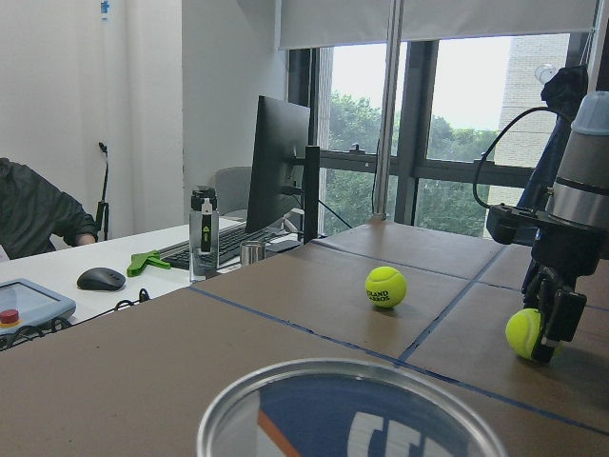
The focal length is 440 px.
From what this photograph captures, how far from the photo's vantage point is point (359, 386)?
510mm

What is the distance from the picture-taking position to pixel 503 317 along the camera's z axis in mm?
720

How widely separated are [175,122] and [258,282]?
68.23 inches

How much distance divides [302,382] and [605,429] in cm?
32.0

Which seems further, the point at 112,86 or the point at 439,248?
the point at 112,86

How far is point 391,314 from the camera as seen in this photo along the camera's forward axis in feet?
2.330

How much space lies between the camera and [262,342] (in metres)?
0.601

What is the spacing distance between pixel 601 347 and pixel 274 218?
0.790m

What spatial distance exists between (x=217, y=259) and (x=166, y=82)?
61.64 inches

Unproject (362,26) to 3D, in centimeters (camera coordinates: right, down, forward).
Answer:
(33.3, -119.4, 257.9)

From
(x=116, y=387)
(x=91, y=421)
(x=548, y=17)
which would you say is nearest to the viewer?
(x=91, y=421)

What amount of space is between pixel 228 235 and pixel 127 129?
1.374 meters

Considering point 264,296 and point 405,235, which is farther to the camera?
point 405,235

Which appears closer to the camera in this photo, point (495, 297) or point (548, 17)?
point (495, 297)

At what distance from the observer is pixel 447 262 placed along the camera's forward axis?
1.013 metres

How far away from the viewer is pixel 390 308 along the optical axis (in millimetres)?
732

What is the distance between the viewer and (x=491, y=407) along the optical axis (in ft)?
1.574

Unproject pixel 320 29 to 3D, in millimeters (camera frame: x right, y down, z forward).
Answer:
(93, -1236, 2707)

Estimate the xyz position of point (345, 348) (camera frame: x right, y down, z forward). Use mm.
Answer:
(55, 158, 595)

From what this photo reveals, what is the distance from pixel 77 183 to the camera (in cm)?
258.8

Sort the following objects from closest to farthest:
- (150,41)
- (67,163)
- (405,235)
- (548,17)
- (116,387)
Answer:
(116,387) < (405,235) < (548,17) < (150,41) < (67,163)

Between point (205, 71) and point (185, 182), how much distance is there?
60.2 cm

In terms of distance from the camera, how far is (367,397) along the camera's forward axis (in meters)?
0.488
